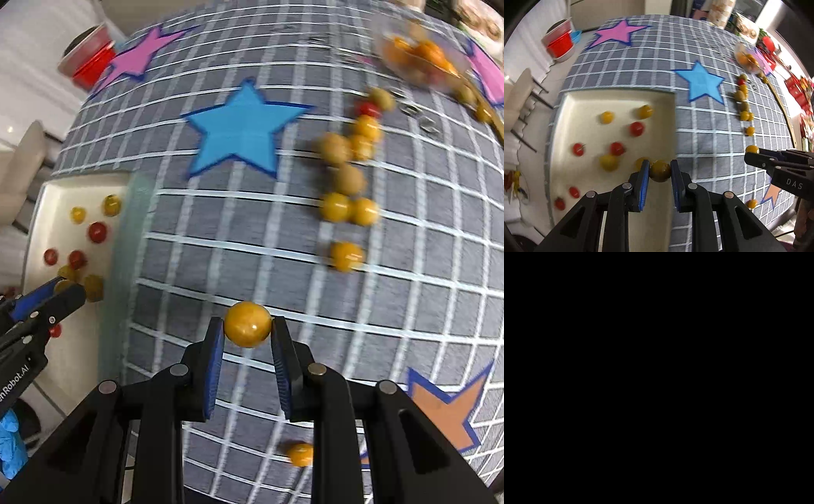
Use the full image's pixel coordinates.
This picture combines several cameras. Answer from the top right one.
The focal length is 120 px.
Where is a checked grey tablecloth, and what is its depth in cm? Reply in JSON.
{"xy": [697, 143], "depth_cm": 19.3}
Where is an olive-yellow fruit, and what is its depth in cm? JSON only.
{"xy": [660, 171], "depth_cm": 10.3}
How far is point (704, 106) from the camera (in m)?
0.214
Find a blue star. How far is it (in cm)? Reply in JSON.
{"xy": [701, 82], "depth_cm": 23.0}
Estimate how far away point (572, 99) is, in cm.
18.7
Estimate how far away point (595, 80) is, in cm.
21.3
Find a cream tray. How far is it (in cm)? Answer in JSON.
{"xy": [562, 108], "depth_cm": 16.1}
